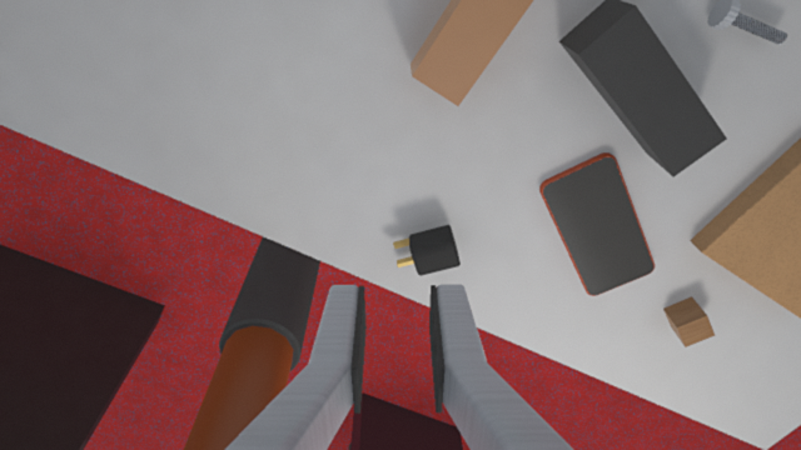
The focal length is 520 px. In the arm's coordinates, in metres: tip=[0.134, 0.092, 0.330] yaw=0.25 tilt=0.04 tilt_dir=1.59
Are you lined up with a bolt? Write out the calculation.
Bolt: at (742, 21)
Going straight down, the gripper lands at: (393, 46)
Error right in the picture: about 0.278 m
Error up in the picture: about 0.020 m
Picture right, in the arm's axes = (cos(yaw), sin(yaw)) = (cos(0.25), sin(0.25)) = (0.969, 0.247)
Picture up, in the arm's axes = (-sin(yaw), cos(yaw)) = (-0.247, 0.969)
Move = error right * picture right + error up * picture up = 0.278 * (0.969, 0.247) + 0.020 * (-0.247, 0.969) = (0.264, 0.088) m
Target = tip + move = (0.134, 0.092) + (0.264, 0.088) = (0.398, 0.180) m
Length of the move = sqrt(0.264^2 + 0.088^2) = 0.278 m
Lined up (within 0.02 m)? 0.278 >= 0.02, so no
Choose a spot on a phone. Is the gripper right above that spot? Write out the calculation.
Phone: at (598, 224)
Going straight down, the gripper lands at: (393, 46)
Error right in the picture: about 0.201 m
Error up in the picture: about -0.169 m
Picture right, in the arm's axes = (cos(yaw), sin(yaw)) = (cos(0.25), sin(0.25)) = (0.969, 0.247)
Picture up, in the arm's axes = (-sin(yaw), cos(yaw)) = (-0.247, 0.969)
Move = error right * picture right + error up * picture up = 0.201 * (0.969, 0.247) + (-0.169) * (-0.247, 0.969) = (0.237, -0.114) m
Target = tip + move = (0.134, 0.092) + (0.237, -0.114) = (0.371, -0.022) m
Length of the move = sqrt(0.237^2 + (-0.114)^2) = 0.263 m
Lined up (within 0.02 m)? 0.263 >= 0.02, so no
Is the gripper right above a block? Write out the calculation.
Block: at (464, 44)
Going straight down, the gripper lands at: (393, 46)
Error right in the picture: about 0.055 m
Error up in the picture: about 0.010 m
Picture right, in the arm's axes = (cos(yaw), sin(yaw)) = (cos(0.25), sin(0.25)) = (0.969, 0.247)
Picture up, in the arm's axes = (-sin(yaw), cos(yaw)) = (-0.247, 0.969)
Move = error right * picture right + error up * picture up = 0.055 * (0.969, 0.247) + 0.010 * (-0.247, 0.969) = (0.051, 0.023) m
Target = tip + move = (0.134, 0.092) + (0.051, 0.023) = (0.185, 0.115) m
Length of the move = sqrt(0.051^2 + 0.023^2) = 0.056 m
Lined up (within 0.02 m)? 0.056 >= 0.02, so no
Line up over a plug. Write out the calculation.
Plug: at (431, 250)
Going straight down, the gripper lands at: (393, 46)
Error right in the picture: about 0.035 m
Error up in the picture: about -0.179 m
Picture right, in the arm's axes = (cos(yaw), sin(yaw)) = (cos(0.25), sin(0.25)) = (0.969, 0.247)
Picture up, in the arm's axes = (-sin(yaw), cos(yaw)) = (-0.247, 0.969)
Move = error right * picture right + error up * picture up = 0.035 * (0.969, 0.247) + (-0.179) * (-0.247, 0.969) = (0.078, -0.165) m
Target = tip + move = (0.134, 0.092) + (0.078, -0.165) = (0.212, -0.073) m
Length of the move = sqrt(0.078^2 + (-0.165)^2) = 0.183 m
Lined up before moving (within 0.02 m)? 0.183 >= 0.02, so no
